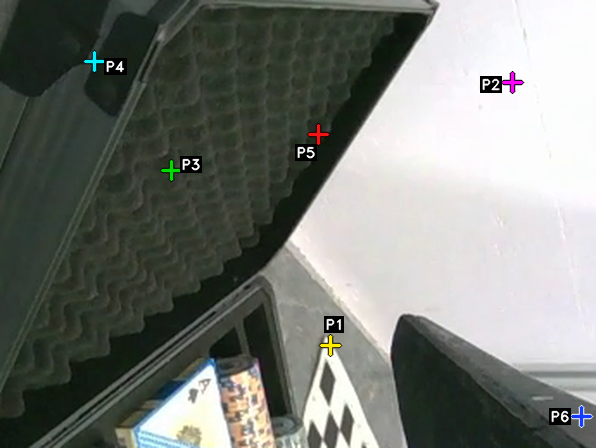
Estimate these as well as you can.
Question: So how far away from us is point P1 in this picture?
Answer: 79.8 centimetres

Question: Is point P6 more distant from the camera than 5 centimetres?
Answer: yes

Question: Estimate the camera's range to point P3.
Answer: 31.2 centimetres

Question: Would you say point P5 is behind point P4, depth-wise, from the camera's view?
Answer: yes

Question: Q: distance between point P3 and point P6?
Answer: 23.6 centimetres

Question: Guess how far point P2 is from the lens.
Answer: 53.3 centimetres

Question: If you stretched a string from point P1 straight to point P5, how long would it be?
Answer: 36.8 centimetres

